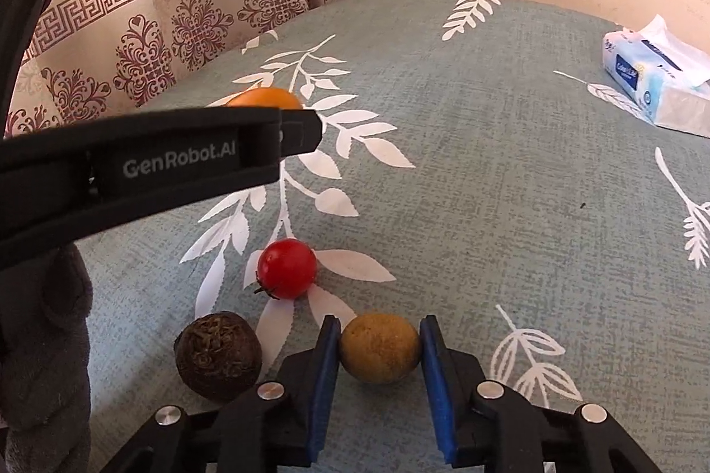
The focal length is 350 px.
Which side should I shove the dark fruit at pixel 217,349 from, right or left, so it slides out of the frame across the more distant side edge? Format: JSON
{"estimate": "left"}
If this image loads line by line from the bottom up, which of the red tomato at pixel 286,266 or the dark fruit at pixel 217,349 appears on screen first? Format: JSON
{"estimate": "the dark fruit"}
